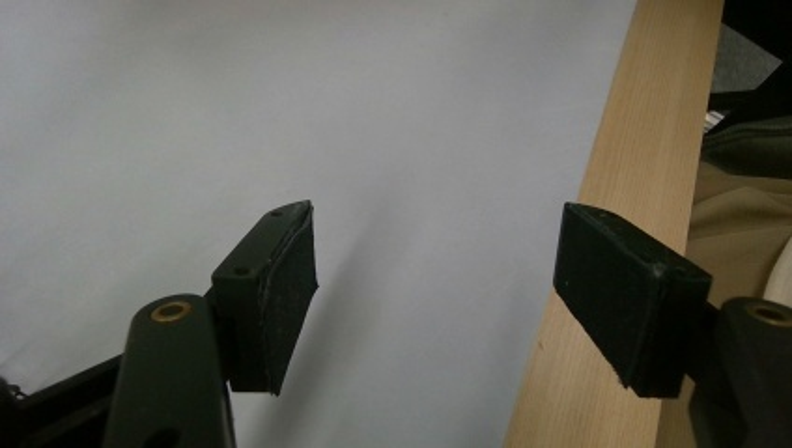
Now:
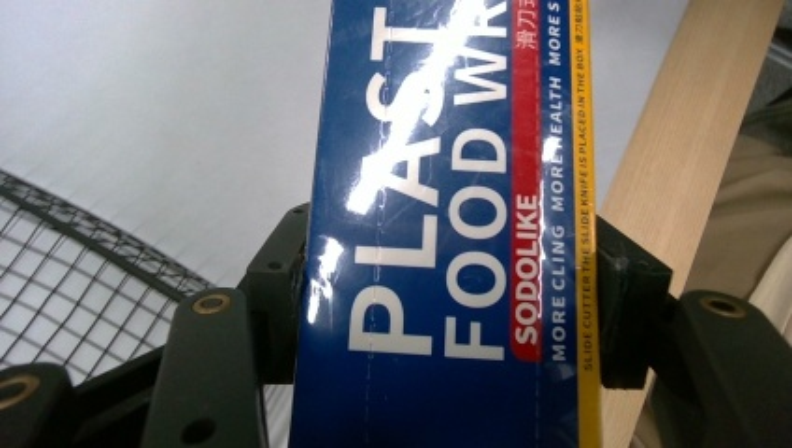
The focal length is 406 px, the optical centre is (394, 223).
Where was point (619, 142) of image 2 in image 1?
[582, 146]
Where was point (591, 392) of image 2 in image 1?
moved
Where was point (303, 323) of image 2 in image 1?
moved
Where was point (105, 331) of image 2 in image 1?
out of view
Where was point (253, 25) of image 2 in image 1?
out of view
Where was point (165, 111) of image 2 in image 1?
out of view
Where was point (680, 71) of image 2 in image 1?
[635, 79]
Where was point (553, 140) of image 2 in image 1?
out of view
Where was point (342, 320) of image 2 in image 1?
moved
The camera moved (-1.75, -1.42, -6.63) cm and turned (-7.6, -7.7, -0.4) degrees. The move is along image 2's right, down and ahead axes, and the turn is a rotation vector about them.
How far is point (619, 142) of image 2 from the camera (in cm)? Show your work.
Match in image 1: (582, 146)
Lens distortion: small
With the camera's turn undone = (582, 146) rotated by (7.6, 7.7, 0.4) degrees = (663, 82)
Shift in y = 82 - 142 = -60 px
Pixels from centre = 82 - 223 = -141 px
Depth = (focal length × move down - pixels from centre × move ahead) / shift = (406 × (-1.42) - (-141) × (-6.63)) / (-60) = (-576.52 - 934.83) / (-60) = -1511.35 / (-60) = 25.2 cm
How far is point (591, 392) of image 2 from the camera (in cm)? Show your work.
Match in image 1: it moved, so can't triangulate
Estimated depth ≈ 7.0 cm
